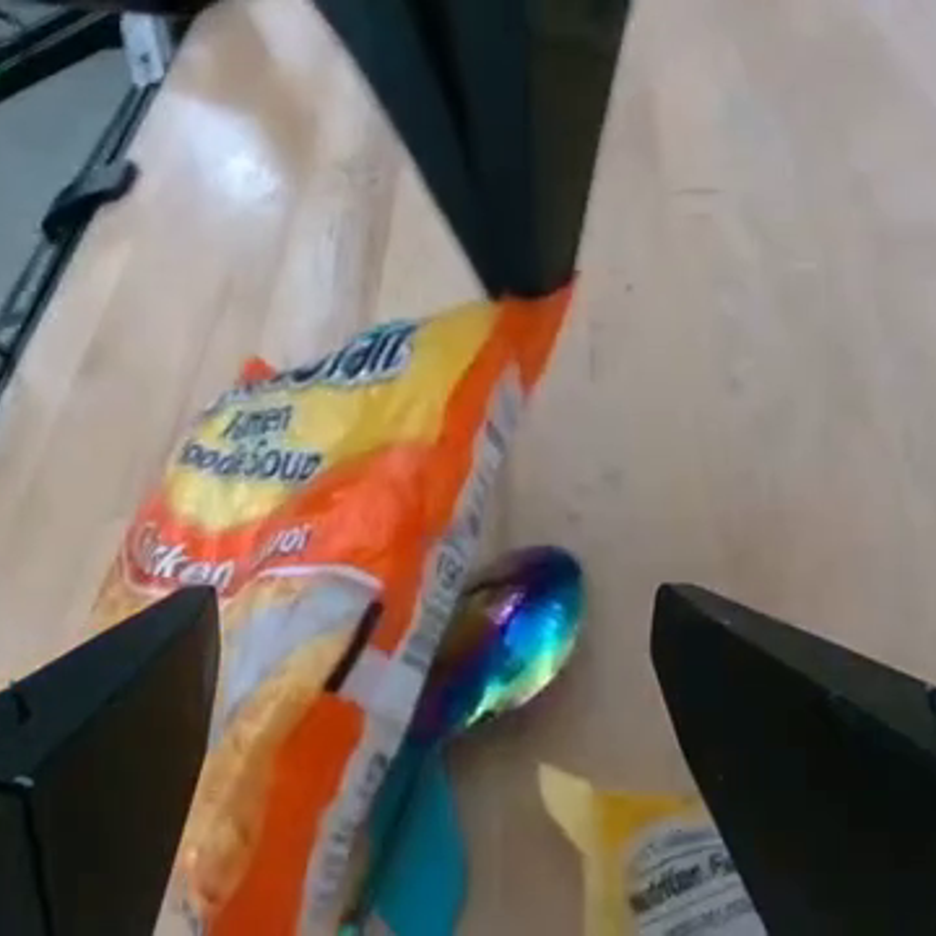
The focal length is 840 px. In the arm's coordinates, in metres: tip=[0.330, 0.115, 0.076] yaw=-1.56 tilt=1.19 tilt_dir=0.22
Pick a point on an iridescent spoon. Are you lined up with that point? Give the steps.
Iridescent spoon: pixel (497, 648)
Spot straight below the gripper: (566, 785)
Gap right in the picture: about -0.007 m
Gap up in the picture: about 0.026 m
Picture right, in the arm's axes = (cos(yaw), sin(yaw)) = (cos(-1.56), sin(-1.56)) = (0.011, -1.000)
Picture up, in the arm's axes = (-sin(yaw), cos(yaw)) = (1.000, 0.011)
Move = gap right * picture right + gap up * picture up = -0.007 * (0.011, -1.000) + 0.026 * (1.000, 0.011) = (0.026, 0.007) m
Target = tip + move = (0.330, 0.115) + (0.026, 0.007) = (0.356, 0.122) m
Length of the move = sqrt(0.026^2 + 0.007^2) = 0.027 m
Lined up (within 0.02 m)? 0.027 >= 0.02, so no
